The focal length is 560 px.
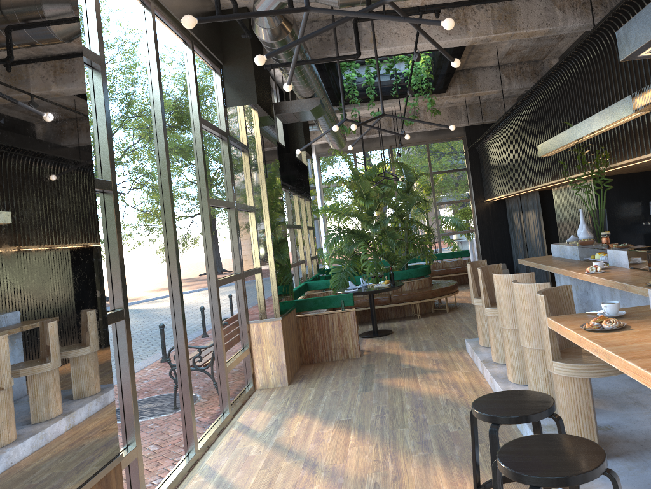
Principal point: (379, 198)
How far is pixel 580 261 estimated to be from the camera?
601cm

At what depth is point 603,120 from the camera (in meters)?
5.06

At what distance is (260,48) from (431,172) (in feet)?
26.7

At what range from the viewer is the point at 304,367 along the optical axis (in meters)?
7.25

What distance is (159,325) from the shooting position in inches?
166

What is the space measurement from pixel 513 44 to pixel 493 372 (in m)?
5.95

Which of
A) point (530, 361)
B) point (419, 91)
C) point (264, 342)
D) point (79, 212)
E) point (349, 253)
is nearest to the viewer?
point (79, 212)

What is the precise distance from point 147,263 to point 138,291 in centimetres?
27

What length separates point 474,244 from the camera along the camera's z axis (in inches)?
579

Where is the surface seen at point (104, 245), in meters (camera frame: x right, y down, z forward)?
(-1.72, 0.29, 3.53)

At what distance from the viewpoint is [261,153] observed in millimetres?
6587

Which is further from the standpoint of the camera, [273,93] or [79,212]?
[273,93]

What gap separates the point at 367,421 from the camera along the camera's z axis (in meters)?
4.91

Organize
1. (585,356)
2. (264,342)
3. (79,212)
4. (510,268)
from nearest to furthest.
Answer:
(79,212) < (585,356) < (264,342) < (510,268)

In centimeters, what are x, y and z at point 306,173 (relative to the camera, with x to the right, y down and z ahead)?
(-137, -48, 1059)

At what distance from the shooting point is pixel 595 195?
8413 mm

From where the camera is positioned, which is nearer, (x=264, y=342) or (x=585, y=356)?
(x=585, y=356)

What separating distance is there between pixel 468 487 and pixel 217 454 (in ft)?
7.10

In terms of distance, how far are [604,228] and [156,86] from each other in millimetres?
4823

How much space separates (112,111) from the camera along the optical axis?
3.86 m

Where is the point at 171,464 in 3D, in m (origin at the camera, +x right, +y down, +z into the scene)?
(-1.51, 1.94, 4.13)

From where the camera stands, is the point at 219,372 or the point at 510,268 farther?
the point at 510,268

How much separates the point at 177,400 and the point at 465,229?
436 inches
